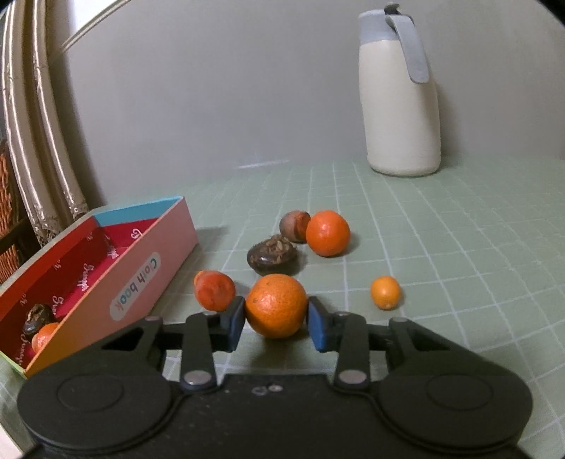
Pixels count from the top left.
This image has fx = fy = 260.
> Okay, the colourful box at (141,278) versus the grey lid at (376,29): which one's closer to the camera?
The colourful box is closer to the camera.
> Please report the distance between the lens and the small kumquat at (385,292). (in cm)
Approximately 15.2 cm.
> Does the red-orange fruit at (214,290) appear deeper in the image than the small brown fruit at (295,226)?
No
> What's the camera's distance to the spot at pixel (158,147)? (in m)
0.549 m.
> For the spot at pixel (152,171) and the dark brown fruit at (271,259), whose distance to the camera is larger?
That would be the spot at pixel (152,171).
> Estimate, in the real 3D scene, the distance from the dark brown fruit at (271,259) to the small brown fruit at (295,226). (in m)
Approximately 0.050 m.
